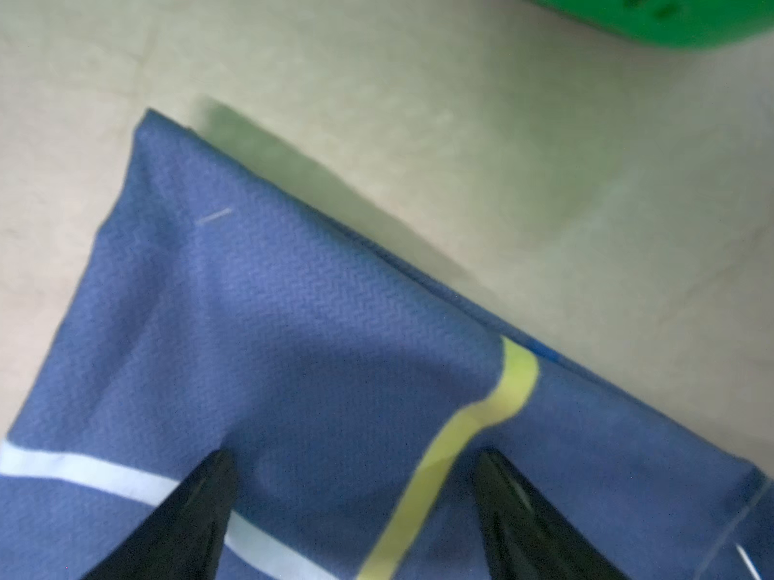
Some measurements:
| the navy cloth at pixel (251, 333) in-plane gripper correction | 28 mm left, 39 mm up |
| jaw tips to the navy cloth forward along the tool axis | 10 mm |
